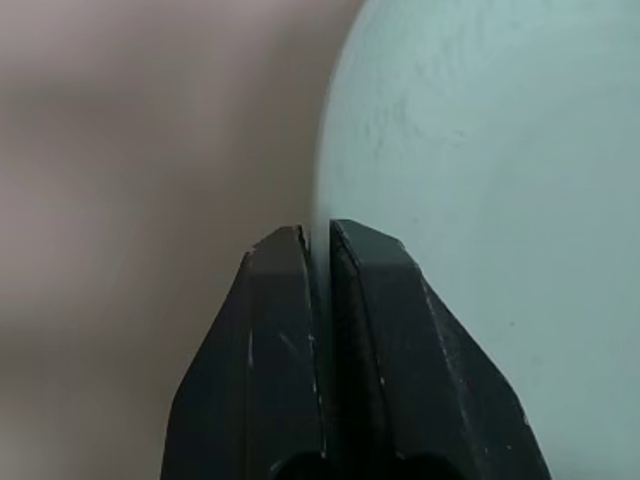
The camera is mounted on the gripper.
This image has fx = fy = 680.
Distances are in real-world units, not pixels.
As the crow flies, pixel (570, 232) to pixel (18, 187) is 0.102 metres.
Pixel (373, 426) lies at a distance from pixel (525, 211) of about 0.078 metres.
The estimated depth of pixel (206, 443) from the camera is 0.062 metres.
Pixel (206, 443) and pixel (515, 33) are 0.119 metres apart.
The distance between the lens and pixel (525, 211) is 0.134 metres.
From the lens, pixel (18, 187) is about 0.111 metres away.
